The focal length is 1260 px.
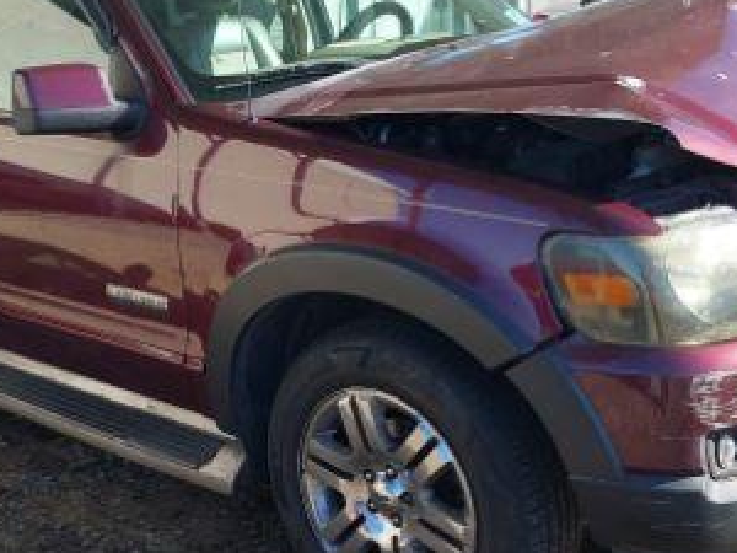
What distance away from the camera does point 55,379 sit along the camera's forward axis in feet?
13.6

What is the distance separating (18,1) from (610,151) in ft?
6.95

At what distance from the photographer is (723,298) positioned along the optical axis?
9.37 feet

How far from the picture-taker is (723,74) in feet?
9.93

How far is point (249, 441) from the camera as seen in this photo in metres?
3.58

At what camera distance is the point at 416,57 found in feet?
12.1

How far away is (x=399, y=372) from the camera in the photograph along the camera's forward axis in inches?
123

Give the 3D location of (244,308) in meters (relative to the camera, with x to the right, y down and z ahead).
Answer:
(-0.34, 0.09, 3.40)

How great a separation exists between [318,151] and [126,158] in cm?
72

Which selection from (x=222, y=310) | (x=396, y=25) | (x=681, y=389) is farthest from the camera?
(x=396, y=25)

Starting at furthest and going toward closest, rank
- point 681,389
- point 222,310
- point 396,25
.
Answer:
1. point 396,25
2. point 222,310
3. point 681,389

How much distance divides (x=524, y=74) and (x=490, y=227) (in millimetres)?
370

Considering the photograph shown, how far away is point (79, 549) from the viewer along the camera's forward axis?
394cm

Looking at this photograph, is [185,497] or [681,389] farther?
[185,497]

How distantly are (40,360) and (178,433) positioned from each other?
78 centimetres

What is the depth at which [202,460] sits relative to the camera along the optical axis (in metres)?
3.56

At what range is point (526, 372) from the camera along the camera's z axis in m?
2.90

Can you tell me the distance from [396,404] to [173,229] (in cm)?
88

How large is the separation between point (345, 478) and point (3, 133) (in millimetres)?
1677

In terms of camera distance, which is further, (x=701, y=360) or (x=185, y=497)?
(x=185, y=497)

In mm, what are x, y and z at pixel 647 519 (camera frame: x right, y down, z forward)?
(604, 530, 2819)

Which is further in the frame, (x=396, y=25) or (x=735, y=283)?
(x=396, y=25)

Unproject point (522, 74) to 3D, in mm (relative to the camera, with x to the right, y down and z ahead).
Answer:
(356, -472, 2990)
